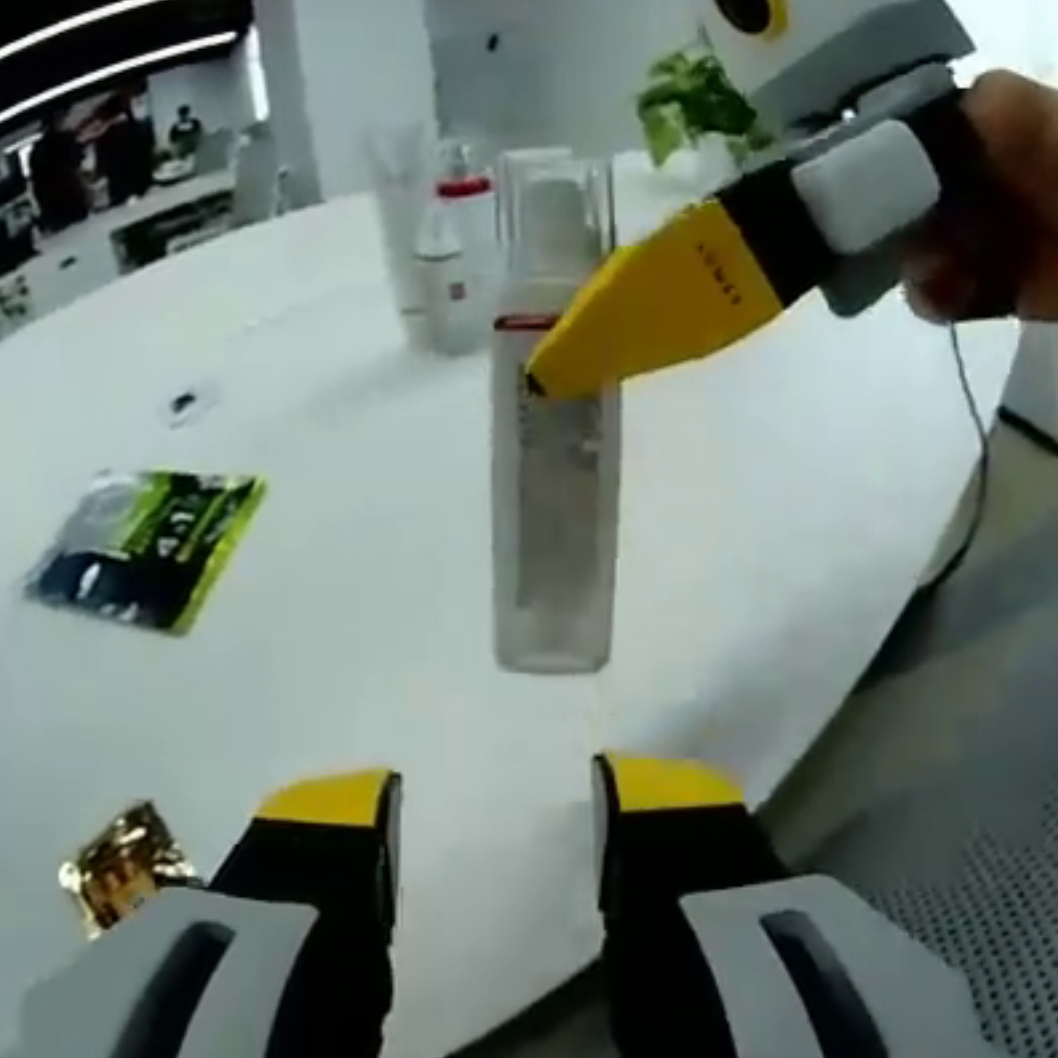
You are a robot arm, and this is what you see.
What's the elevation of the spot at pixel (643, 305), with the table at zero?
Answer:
Its height is 16.2 cm.
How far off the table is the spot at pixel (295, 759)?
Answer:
It's 0.0 cm up.
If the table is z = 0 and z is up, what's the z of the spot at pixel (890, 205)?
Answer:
Its height is 18.7 cm.
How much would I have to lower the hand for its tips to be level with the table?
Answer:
I'd estimate 8.2 cm.
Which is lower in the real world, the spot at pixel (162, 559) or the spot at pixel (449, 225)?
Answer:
It's the spot at pixel (162, 559).
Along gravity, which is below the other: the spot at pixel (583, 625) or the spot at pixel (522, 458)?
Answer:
It's the spot at pixel (583, 625).
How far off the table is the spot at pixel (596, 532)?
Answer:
It's 11.7 cm up.
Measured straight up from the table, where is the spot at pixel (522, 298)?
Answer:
Its height is 15.9 cm.
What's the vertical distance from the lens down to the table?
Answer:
It's 20.2 cm up.
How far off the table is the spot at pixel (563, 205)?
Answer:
Its height is 17.6 cm.
